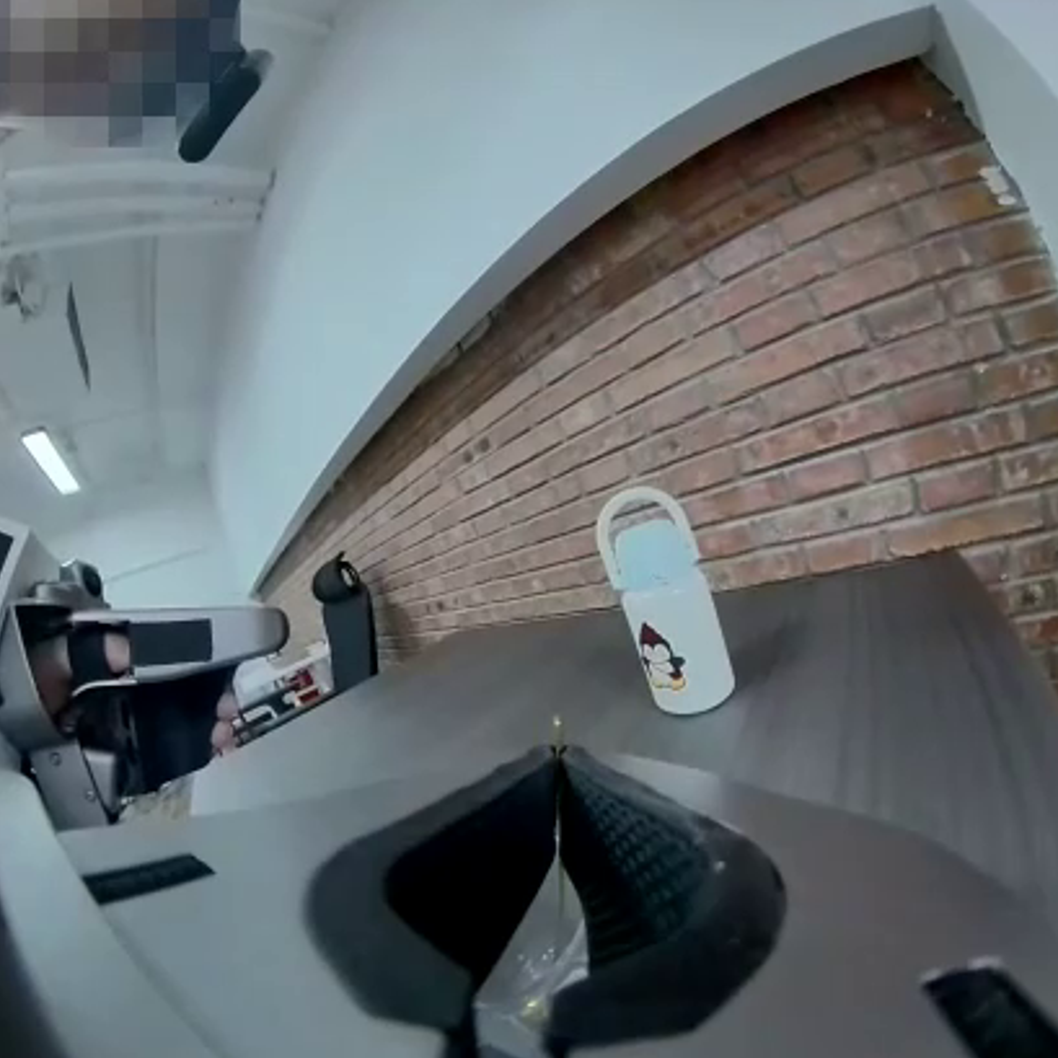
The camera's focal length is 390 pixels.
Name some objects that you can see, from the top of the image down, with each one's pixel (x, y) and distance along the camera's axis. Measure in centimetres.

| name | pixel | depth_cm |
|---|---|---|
| black office chair | [340, 591] | 135.0 |
| white bottle | [668, 606] | 34.0 |

